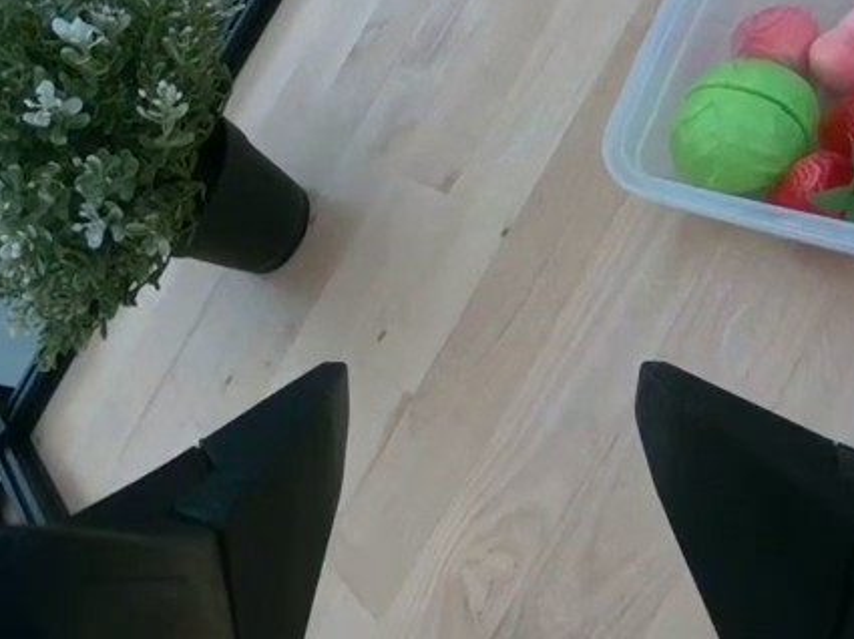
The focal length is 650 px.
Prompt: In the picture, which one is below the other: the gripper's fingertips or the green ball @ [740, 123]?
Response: The gripper's fingertips appear below the green ball @ [740, 123] in the picture.

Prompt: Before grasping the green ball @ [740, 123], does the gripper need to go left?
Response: No.

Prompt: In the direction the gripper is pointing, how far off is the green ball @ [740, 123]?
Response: It's 140 mm.

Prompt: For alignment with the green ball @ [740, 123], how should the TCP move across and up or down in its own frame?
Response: Move 97 mm to the right and 31 mm up.

